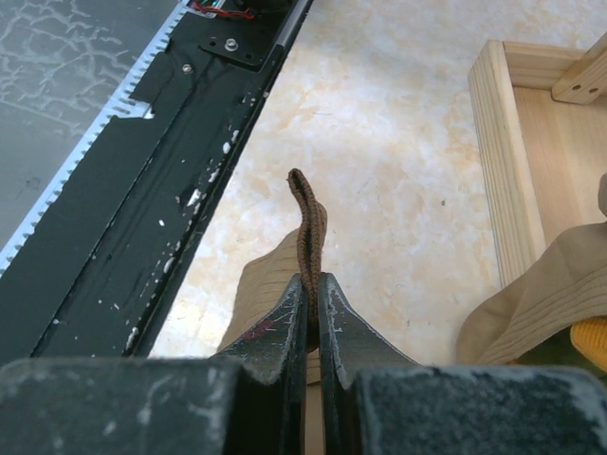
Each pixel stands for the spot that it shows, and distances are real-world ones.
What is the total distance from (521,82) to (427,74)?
0.346ft

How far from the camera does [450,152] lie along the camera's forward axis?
418 millimetres

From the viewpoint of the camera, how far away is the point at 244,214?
0.375 metres

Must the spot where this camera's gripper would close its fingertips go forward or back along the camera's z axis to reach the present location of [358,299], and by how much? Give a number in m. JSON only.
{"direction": "forward", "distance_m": 0.202}

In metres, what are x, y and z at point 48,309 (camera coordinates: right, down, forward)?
(-0.196, 0.063, 0.325)

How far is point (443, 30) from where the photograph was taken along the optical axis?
19.23 inches

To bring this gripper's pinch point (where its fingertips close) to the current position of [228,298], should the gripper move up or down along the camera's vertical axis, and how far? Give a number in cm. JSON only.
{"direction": "down", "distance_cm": 3.7}

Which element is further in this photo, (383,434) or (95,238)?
(95,238)

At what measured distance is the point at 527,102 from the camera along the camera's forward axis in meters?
0.447

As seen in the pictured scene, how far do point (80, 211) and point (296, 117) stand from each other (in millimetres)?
218

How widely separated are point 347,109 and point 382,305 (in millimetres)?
209

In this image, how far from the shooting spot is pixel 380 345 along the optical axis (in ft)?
0.275

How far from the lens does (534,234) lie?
0.327 metres

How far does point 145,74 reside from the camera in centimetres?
41.9

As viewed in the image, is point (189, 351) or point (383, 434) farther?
point (189, 351)

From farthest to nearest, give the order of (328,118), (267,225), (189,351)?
1. (328,118)
2. (267,225)
3. (189,351)

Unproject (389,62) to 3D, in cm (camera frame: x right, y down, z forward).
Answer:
(9.8, -18.8, 46.1)

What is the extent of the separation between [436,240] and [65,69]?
0.397 metres

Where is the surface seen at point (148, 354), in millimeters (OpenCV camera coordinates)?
(-120, 99, 323)

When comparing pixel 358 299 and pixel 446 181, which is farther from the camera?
pixel 446 181

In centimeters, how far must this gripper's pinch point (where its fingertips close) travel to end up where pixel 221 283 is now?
21.4

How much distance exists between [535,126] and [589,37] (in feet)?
0.628

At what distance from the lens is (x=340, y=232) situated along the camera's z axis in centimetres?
37.4

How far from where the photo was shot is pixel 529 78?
17.34 inches

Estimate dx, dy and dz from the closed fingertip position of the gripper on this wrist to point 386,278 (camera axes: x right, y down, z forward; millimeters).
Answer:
(69, 23, 211)

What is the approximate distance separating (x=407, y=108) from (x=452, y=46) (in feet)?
0.388

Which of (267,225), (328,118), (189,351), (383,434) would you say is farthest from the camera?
(328,118)
